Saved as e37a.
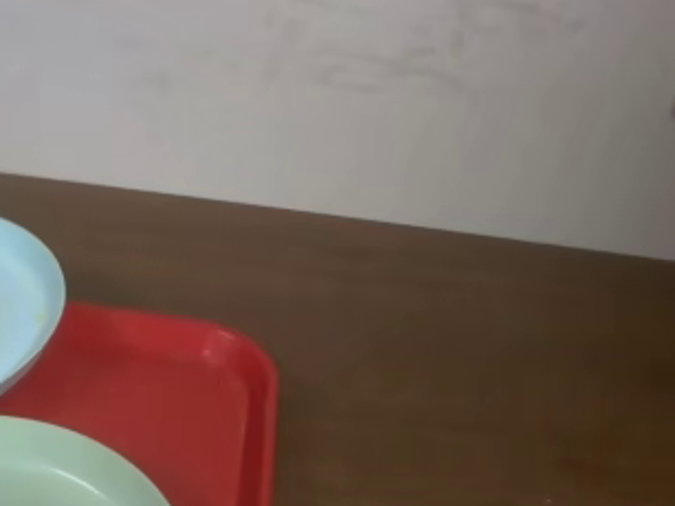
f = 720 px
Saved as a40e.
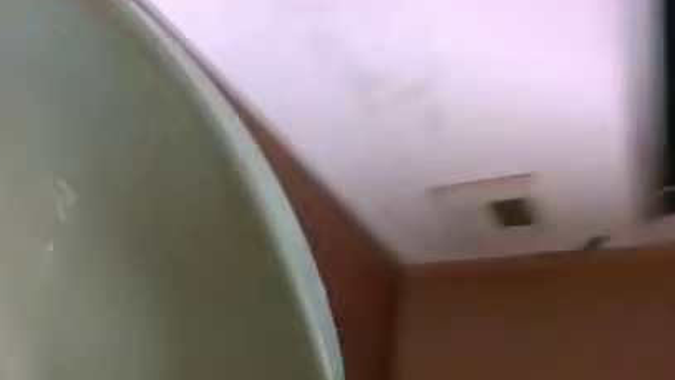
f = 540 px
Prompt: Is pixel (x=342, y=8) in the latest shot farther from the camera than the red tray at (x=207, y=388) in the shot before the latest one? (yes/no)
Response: yes

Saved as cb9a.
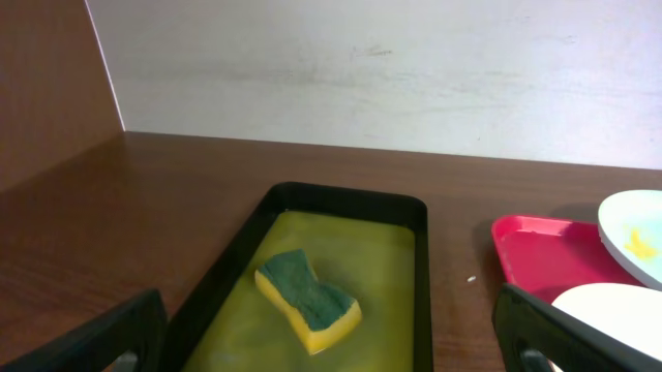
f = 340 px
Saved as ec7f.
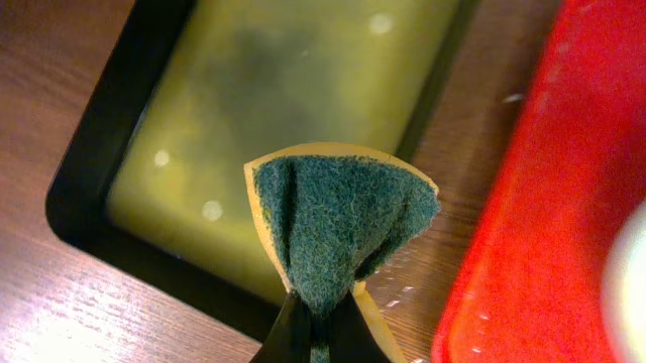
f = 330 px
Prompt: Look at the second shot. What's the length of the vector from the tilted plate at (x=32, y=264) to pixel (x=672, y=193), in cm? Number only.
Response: 61.1

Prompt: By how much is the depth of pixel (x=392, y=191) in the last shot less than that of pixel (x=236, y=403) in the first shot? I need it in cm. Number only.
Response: 29.5

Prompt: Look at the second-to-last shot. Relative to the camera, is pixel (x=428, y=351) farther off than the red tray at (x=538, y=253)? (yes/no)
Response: no

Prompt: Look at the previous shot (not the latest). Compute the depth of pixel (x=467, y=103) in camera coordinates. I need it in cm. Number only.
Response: 55.5

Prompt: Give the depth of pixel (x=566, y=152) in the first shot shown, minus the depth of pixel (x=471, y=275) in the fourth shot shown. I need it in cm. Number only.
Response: 41.9

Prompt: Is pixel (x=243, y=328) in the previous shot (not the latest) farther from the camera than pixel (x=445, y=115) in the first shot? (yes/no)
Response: no

